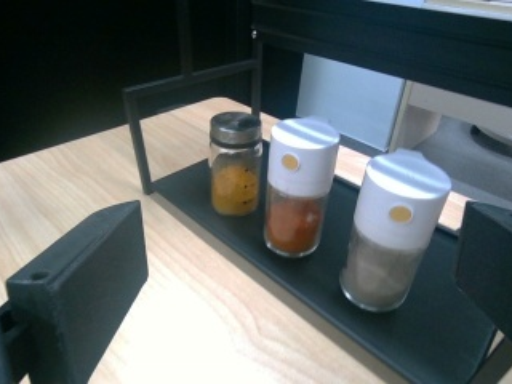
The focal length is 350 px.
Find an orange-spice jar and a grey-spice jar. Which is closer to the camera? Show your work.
Orange-spice jar: pixel (298, 188), depth ≈ 32.0 cm
Grey-spice jar: pixel (394, 232), depth ≈ 26.8 cm
Depths: 26.8 < 32.0
Closer: grey-spice jar
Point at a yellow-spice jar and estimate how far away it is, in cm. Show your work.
Position in the image: (236, 164)
Edges: (235, 112), (235, 215)
Span in the image = 215 - 112 = 103 px
Real span ≈ 12.2 cm
Distance = focal length * real span / span in the image = 350 * 12.2 / 103 = 41.5 cm
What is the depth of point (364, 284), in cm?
30.8
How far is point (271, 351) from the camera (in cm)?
28.9
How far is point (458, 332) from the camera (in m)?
0.308
